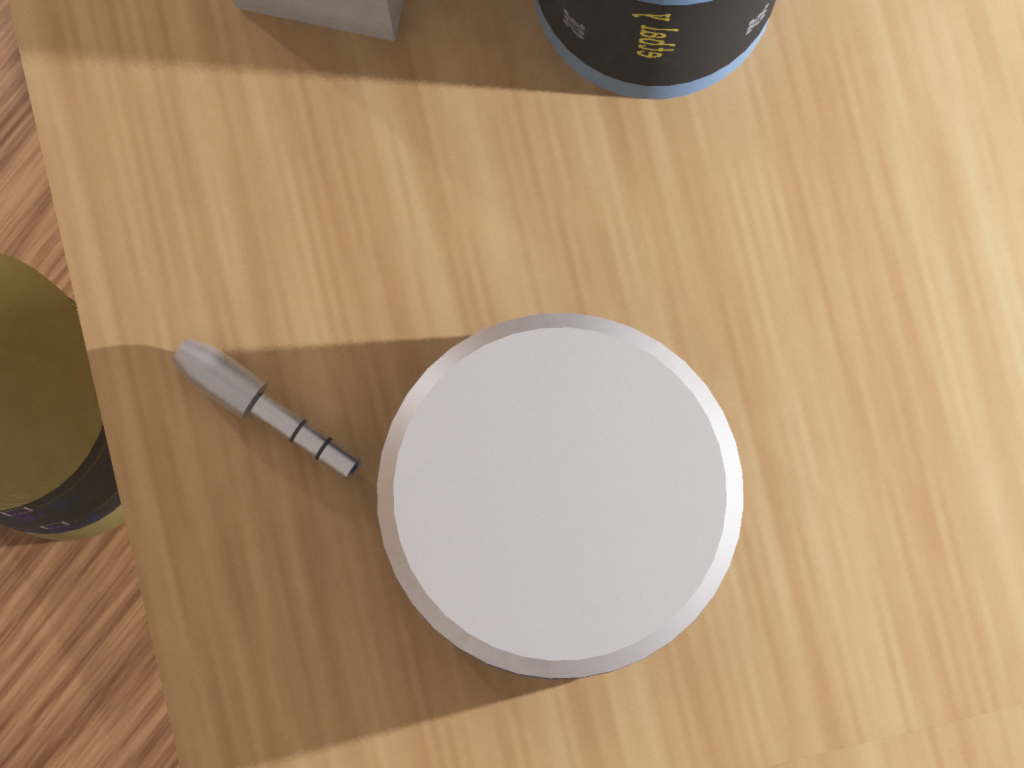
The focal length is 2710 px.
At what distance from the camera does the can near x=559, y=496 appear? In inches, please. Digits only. 24.6
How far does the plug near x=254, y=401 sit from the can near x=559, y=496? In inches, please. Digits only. 3.2
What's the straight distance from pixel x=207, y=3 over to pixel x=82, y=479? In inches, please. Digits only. 8.8
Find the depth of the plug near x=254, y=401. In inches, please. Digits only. 25.8
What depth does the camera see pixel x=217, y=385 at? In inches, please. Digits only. 25.7
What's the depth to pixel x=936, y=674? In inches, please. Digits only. 25.8
